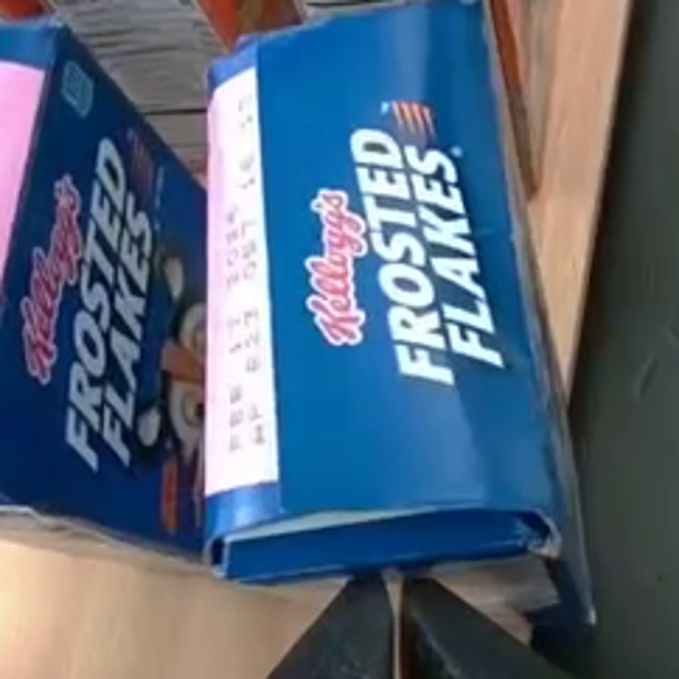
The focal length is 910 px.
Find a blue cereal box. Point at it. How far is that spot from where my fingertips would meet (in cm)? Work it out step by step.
Where the fingertips would meet: at (395, 616), depth ≈ 11.0 cm
Blue cereal box: at (388, 444), depth ≈ 9.5 cm
Forward = object depth - fingertip depth = 9.5 - 11.0 = -1.5 cm
Right of the fingertips ≈ -0.2 cm
Down from the fingertips ≈ -2.0 cm
Straight-line distance = √(forward² + right² + down²) = √((-1.5)² + (-0.2)² + (-2.0)²) = 2.5 cm
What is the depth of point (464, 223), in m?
0.105
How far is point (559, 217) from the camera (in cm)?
23.3
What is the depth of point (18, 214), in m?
0.130
